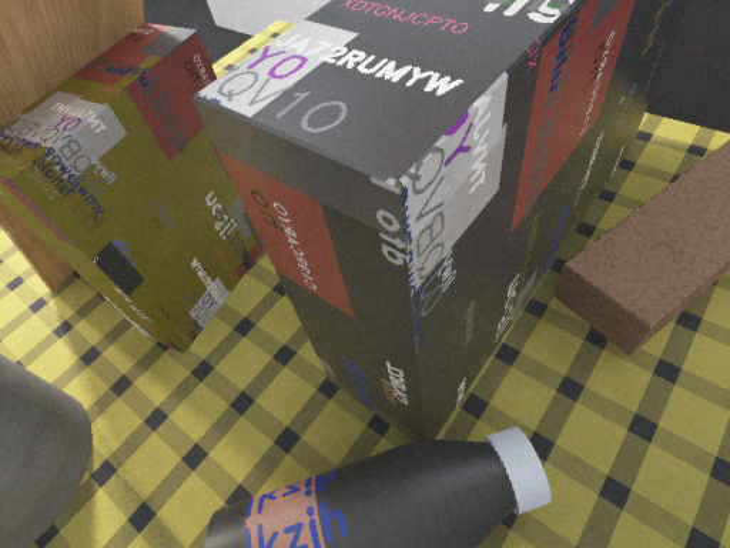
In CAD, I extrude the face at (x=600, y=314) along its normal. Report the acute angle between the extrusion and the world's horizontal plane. ~0°
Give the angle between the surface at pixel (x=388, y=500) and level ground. ~1°
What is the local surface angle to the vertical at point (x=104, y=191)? ~0°
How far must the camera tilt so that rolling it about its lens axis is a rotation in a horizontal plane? ~37°
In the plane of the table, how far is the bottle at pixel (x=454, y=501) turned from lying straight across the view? ~16°
